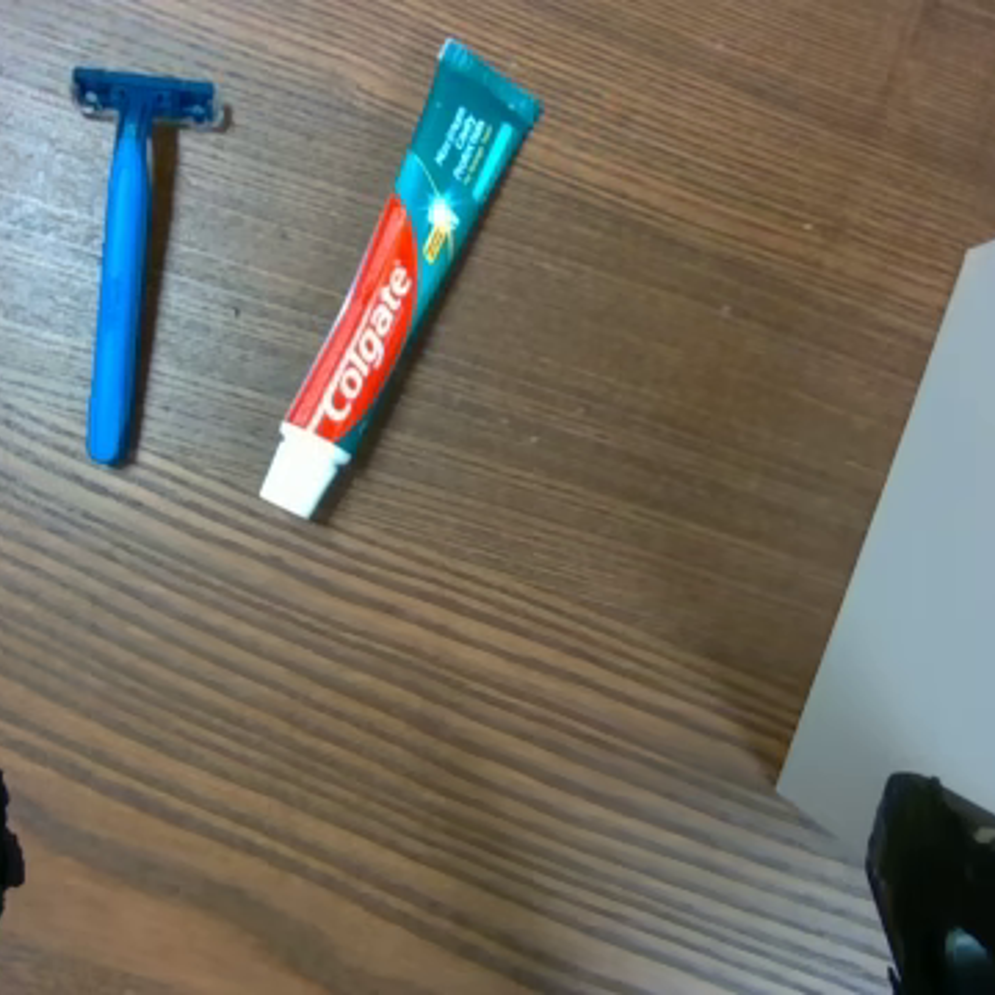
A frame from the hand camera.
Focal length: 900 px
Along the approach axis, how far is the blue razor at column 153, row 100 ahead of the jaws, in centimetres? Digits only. 20.9
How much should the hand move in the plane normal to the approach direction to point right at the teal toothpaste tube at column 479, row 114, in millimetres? right by 10, up by 58
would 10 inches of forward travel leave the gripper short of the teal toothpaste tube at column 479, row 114 no
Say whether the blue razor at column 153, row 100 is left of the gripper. yes
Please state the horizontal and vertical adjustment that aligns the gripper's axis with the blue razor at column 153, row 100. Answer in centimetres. left by 8.3, up by 6.2
